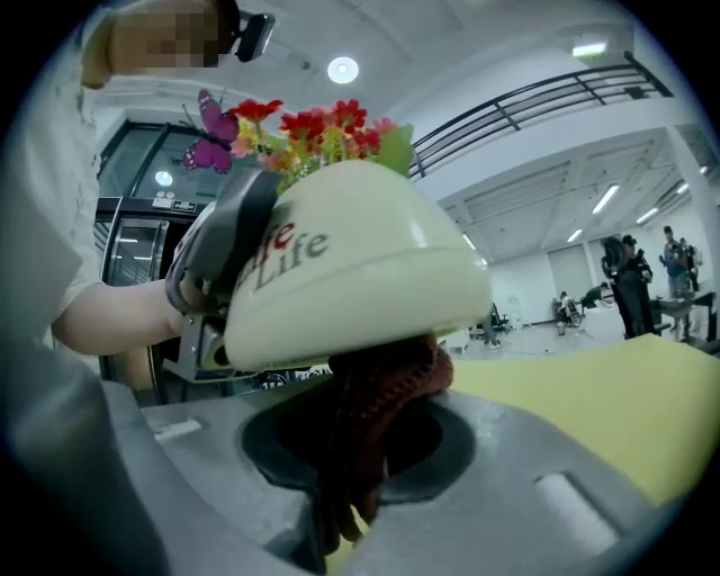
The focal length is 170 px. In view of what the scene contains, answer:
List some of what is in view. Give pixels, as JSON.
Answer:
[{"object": "cloth", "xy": [383, 394]}]

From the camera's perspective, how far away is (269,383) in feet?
5.660

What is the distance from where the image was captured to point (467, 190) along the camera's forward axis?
1.791m

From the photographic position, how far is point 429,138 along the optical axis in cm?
209.3

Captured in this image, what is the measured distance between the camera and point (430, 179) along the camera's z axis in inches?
78.87

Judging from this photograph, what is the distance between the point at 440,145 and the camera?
199.5 cm

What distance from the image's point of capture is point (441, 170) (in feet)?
6.144

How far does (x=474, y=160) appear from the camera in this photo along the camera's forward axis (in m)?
1.558

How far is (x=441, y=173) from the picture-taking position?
1.881 m
